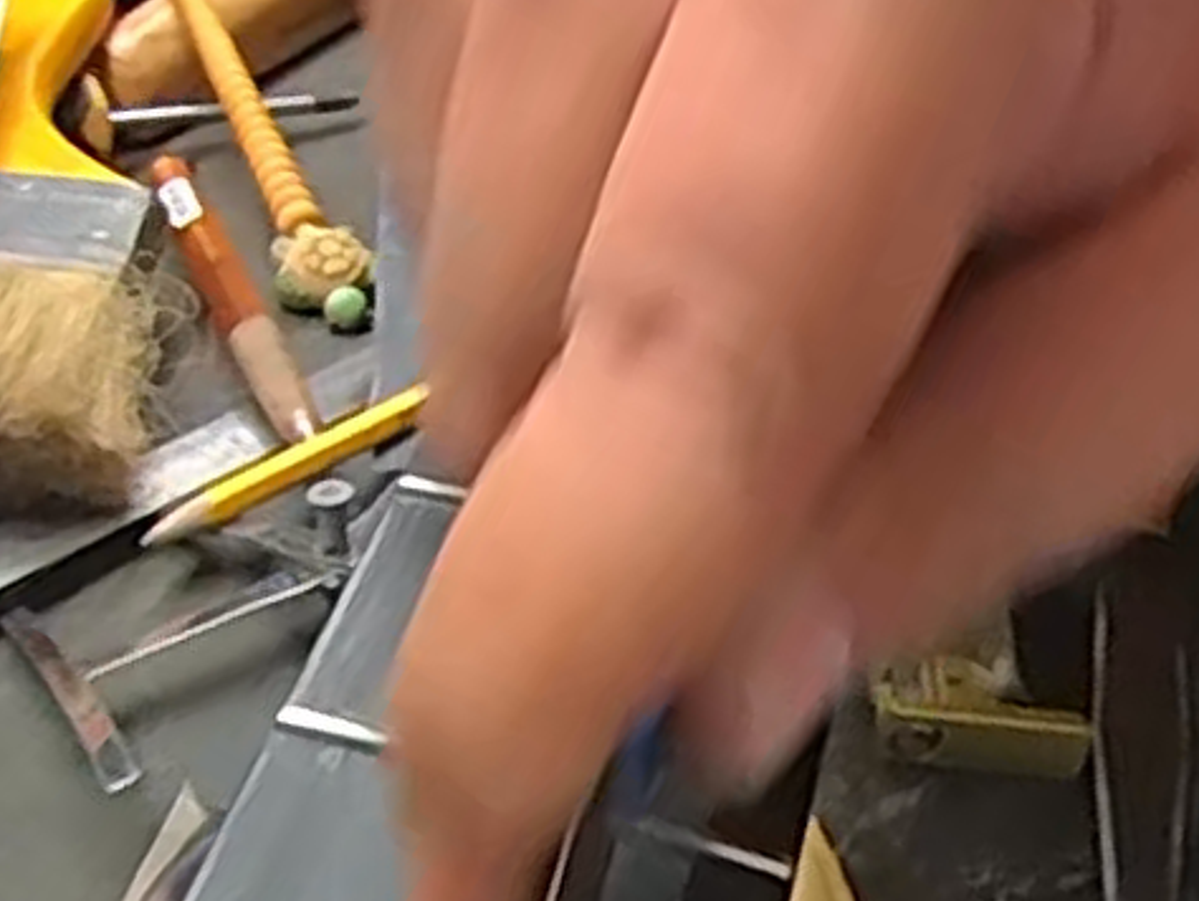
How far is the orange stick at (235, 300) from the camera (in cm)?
37.3
